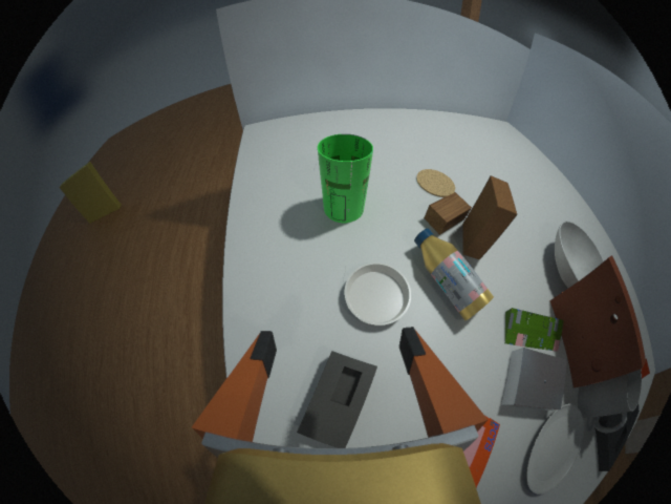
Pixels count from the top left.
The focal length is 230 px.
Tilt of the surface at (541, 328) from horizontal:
19°
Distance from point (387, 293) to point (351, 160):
21.1 cm
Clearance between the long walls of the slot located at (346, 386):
2.1 cm
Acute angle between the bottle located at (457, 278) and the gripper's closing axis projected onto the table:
63°
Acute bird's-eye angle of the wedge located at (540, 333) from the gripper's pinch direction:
19°
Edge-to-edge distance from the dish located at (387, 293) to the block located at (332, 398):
4.8 cm
